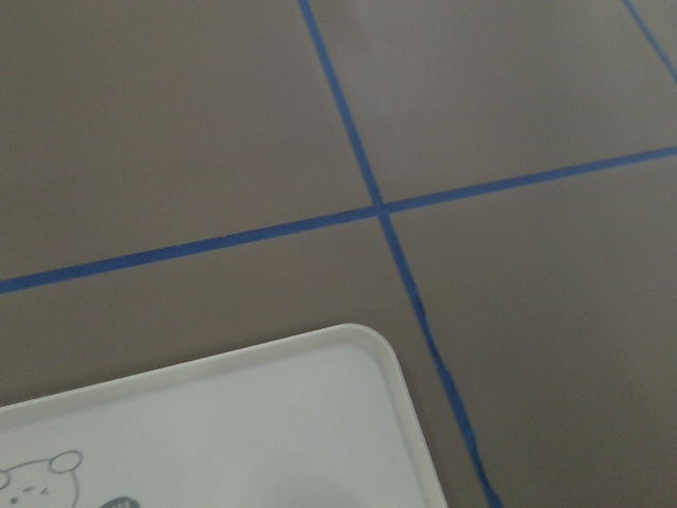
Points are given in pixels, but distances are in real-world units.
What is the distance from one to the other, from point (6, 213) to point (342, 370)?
27.1cm

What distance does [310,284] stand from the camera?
0.382 metres

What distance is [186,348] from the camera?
34.8 cm

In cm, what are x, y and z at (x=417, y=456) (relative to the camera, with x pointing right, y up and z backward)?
(5.5, -14.1, -34.7)

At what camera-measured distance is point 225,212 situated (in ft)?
1.281

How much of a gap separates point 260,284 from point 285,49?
232 millimetres

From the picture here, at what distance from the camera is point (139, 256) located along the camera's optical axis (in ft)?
1.198

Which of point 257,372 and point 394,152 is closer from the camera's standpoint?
point 257,372

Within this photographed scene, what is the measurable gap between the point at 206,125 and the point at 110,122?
76 mm

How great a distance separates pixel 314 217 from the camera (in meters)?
0.404

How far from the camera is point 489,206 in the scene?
0.439 meters

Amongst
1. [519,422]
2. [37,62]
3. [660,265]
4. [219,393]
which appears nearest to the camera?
[219,393]

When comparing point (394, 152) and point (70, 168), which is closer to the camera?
point (70, 168)

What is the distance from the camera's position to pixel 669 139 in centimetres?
51.1

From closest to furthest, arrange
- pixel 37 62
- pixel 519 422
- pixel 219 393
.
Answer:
pixel 219 393 < pixel 519 422 < pixel 37 62

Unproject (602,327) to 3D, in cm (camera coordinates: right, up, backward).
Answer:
(22.3, -6.0, -41.7)

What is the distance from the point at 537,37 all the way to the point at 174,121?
392 mm

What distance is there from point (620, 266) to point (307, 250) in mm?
284

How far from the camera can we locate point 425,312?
0.392 meters

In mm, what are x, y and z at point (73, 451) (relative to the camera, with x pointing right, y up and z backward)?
(-168, -124, -311)

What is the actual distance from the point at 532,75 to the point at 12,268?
500 millimetres

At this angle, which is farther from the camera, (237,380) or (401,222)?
(401,222)

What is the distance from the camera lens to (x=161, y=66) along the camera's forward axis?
0.428 metres
